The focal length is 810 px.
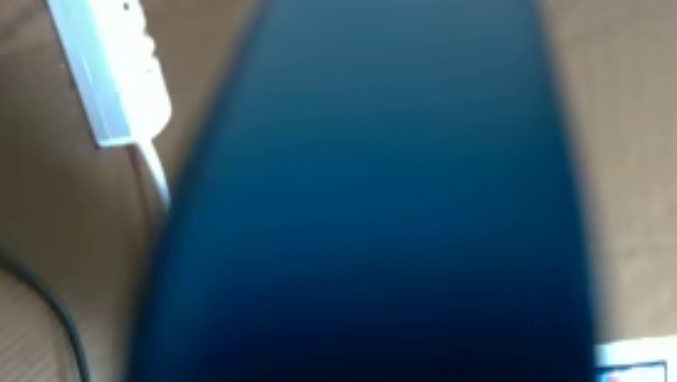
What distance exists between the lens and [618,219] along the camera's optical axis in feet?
2.906

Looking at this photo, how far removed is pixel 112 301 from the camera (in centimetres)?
46.7

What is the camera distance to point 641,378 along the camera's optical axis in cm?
287.0

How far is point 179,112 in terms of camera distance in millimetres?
590

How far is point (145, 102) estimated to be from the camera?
19.12 inches

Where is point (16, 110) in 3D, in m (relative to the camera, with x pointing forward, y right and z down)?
(0.414, -0.153, -0.037)

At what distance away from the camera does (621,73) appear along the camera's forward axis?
846 mm

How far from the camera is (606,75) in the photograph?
85.0cm

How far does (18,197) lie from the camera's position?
1.328ft

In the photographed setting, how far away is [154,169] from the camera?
20.94 inches
